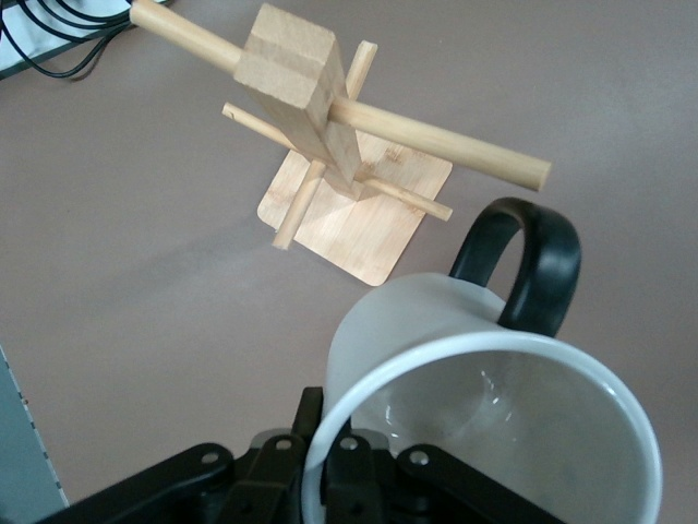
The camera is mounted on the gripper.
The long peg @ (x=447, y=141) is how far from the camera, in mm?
140
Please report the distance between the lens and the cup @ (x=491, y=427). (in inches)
7.0
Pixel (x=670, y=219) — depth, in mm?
447
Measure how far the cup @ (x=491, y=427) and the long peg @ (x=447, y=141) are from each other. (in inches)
4.7
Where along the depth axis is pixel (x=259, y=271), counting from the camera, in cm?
48.1
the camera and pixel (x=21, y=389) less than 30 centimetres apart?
no
